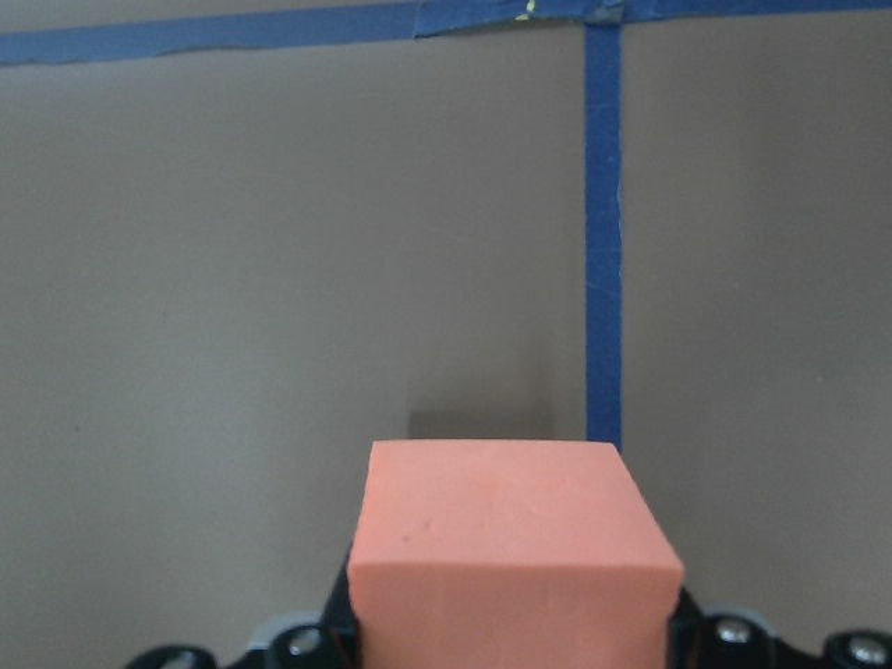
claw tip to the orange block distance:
1.5 inches
